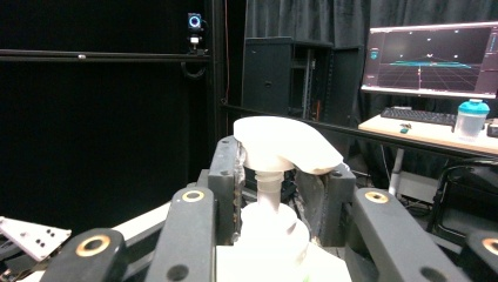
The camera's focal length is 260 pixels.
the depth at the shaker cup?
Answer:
around 96.1 cm
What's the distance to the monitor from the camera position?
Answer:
around 130.8 cm
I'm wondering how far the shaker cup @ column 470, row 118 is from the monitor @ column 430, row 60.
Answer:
around 48.7 cm
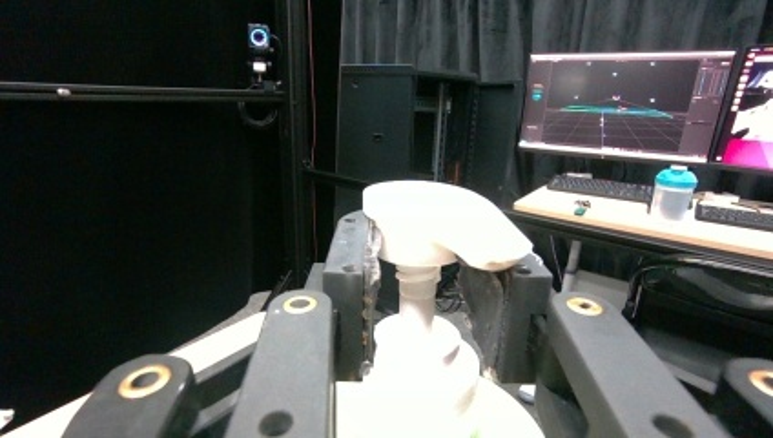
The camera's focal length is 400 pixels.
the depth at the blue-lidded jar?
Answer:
around 101.1 cm
